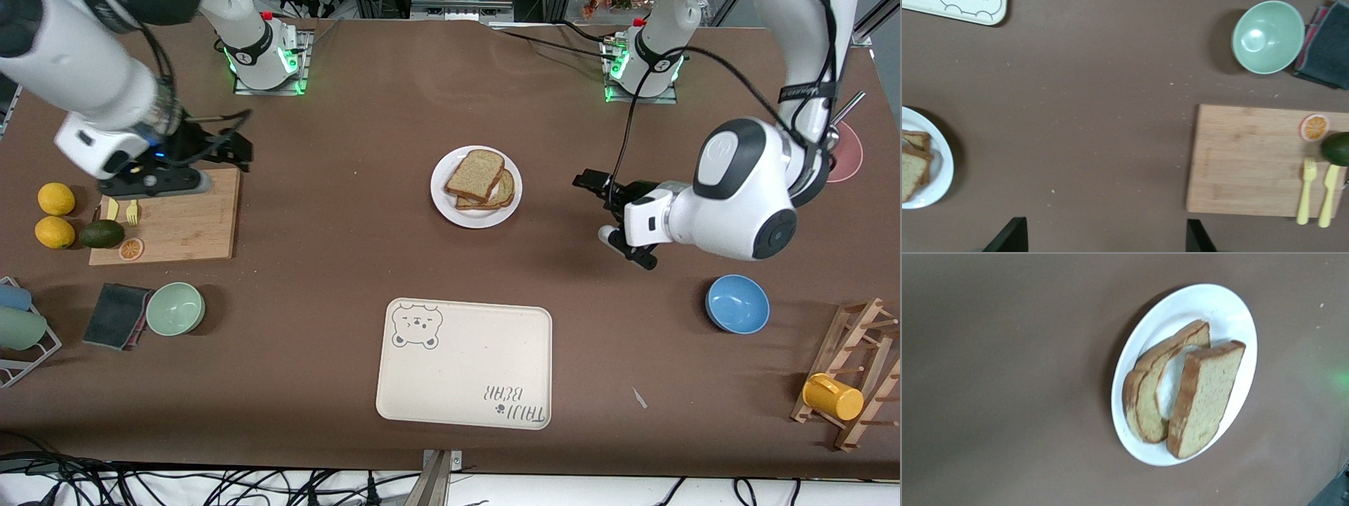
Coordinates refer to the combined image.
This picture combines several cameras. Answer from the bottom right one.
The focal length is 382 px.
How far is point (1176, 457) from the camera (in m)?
0.457
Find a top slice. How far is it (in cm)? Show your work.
Pixel: (1204, 398)
Edge pixels: (1181, 459), (1218, 345)
Apparent size = √((1218 − 1181)² + (459 − 345)²) = 120 px
Physical size ≈ 14.2 cm
Distance from the camera = focal length × physical size / apparent size = 382 × 14.2 / 120 = 45.2 cm
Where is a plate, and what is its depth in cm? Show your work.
Pixel: (1234, 319)
Edge pixels: (1147, 464), (1220, 286)
Apparent size = √((1220 − 1147)² + (464 − 286)²) = 192 px
Physical size ≈ 22.6 cm
Distance from the camera = focal length × physical size / apparent size = 382 × 22.6 / 192 = 45.0 cm
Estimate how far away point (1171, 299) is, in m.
0.402
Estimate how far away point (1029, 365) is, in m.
0.358
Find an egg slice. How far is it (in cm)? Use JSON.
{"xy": [1171, 384], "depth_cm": 44.1}
